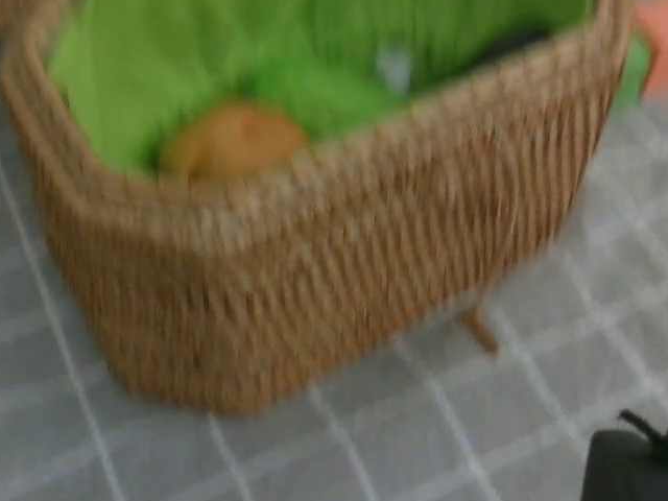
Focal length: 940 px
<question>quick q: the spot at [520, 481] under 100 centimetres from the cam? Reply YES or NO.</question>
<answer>YES</answer>
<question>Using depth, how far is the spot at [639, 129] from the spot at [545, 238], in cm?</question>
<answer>17 centimetres</answer>
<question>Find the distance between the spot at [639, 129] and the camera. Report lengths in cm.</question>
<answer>60 centimetres</answer>
